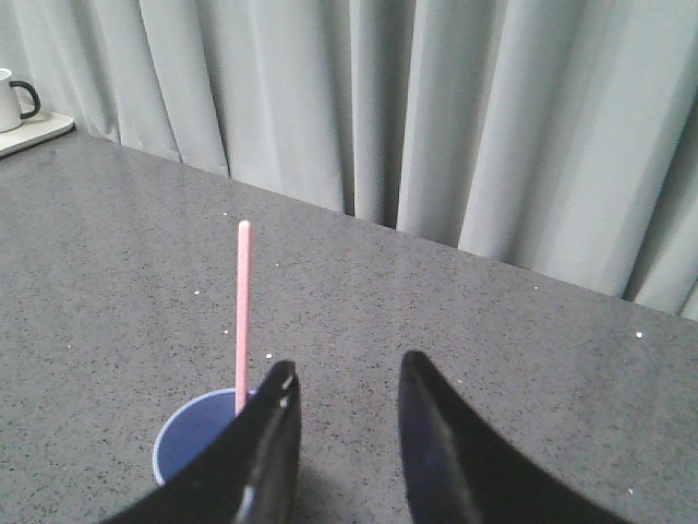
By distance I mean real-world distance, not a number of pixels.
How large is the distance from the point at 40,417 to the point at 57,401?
0.018 metres

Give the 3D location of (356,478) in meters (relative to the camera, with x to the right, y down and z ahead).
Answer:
(0.008, 0.172, 0.406)

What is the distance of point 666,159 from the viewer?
0.499 m

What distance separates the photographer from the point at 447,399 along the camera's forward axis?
92 mm

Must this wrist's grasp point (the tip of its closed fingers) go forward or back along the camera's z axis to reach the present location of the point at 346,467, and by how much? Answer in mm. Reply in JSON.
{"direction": "forward", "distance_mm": 296}

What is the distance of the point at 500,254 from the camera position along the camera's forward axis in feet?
2.137

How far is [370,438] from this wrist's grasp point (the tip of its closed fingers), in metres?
0.341

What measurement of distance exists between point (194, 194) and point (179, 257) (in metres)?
0.152

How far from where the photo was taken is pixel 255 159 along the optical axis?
2.534ft

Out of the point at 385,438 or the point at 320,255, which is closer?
the point at 385,438

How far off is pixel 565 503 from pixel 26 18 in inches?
41.30

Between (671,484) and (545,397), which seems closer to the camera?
(671,484)

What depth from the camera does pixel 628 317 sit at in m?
0.556

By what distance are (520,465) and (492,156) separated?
0.544 meters

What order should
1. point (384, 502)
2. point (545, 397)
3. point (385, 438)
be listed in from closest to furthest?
point (384, 502) < point (385, 438) < point (545, 397)

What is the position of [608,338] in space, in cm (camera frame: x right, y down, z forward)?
(25.6, 8.7, 52.9)

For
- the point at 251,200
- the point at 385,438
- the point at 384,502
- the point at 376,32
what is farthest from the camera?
the point at 251,200

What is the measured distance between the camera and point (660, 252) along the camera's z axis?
552 mm

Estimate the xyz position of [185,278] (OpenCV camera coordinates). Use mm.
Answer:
(-180, 33, 606)

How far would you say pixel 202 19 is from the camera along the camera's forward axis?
702 millimetres

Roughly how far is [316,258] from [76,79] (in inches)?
21.11

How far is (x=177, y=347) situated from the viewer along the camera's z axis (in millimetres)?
517

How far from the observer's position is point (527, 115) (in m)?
0.554

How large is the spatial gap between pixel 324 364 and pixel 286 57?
363mm

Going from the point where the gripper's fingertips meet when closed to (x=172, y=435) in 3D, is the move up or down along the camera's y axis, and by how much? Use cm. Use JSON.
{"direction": "down", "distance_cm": 7.7}

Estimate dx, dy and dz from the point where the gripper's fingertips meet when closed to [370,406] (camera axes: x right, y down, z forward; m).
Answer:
(0.018, 0.103, 0.344)

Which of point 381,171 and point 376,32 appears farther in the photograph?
point 381,171
